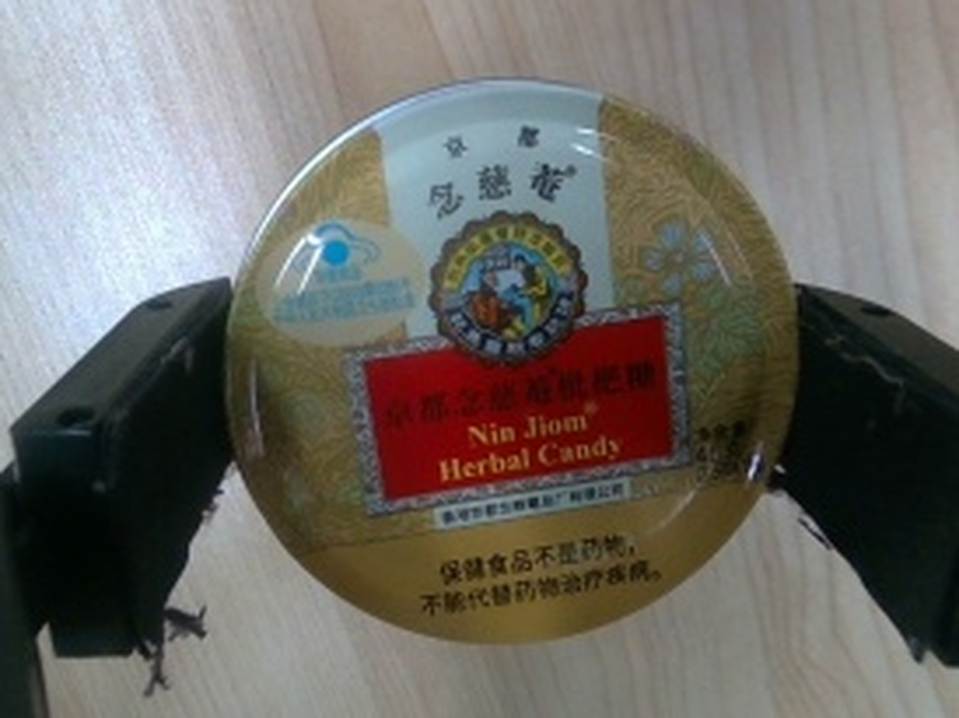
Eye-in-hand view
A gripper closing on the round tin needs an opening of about 63 mm.
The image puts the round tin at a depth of 82 mm.
